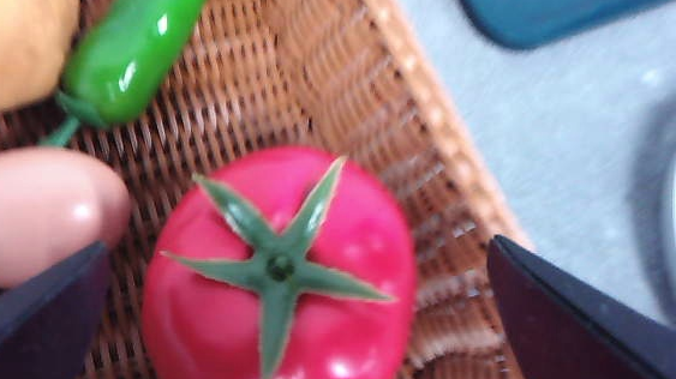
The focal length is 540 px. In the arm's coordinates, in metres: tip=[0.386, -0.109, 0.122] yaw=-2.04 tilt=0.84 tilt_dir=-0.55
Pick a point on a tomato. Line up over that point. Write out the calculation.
Tomato: at (281, 286)
Going straight down, the gripper lands at: (299, 268)
Gap right in the picture: about -0.004 m
Gap up in the picture: about -0.004 m
Picture right, in the arm's axes = (cos(yaw), sin(yaw)) = (cos(-2.04), sin(-2.04)) = (-0.452, -0.892)
Picture up, in the arm's axes = (-sin(yaw), cos(yaw)) = (0.892, -0.452)
Move = gap right * picture right + gap up * picture up = -0.004 * (-0.452, -0.892) + (-0.004) * (0.892, -0.452) = (-0.002, 0.005) m
Goal = tip + move = (0.386, -0.109) + (-0.002, 0.005) = (0.384, -0.104) m
Length of the move = sqrt((-0.002)^2 + 0.005^2) = 0.005 m
Lined up to begin with (within 0.02 m)? 0.005 < 0.02, so yes
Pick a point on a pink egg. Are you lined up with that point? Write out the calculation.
Pink egg: at (22, 211)
Going straight down, the gripper lands at: (299, 268)
Gap right in the picture: about -0.081 m
Gap up in the picture: about 0.022 m
Picture right, in the arm's axes = (cos(yaw), sin(yaw)) = (cos(-2.04), sin(-2.04)) = (-0.452, -0.892)
Picture up, in the arm's axes = (-sin(yaw), cos(yaw)) = (0.892, -0.452)
Move = gap right * picture right + gap up * picture up = -0.081 * (-0.452, -0.892) + 0.022 * (0.892, -0.452) = (0.056, 0.062) m
Goal = tip + move = (0.386, -0.109) + (0.056, 0.062) = (0.442, -0.047) m
Length of the move = sqrt(0.056^2 + 0.062^2) = 0.084 m
Lined up (within 0.02 m)? 0.084 >= 0.02, so no
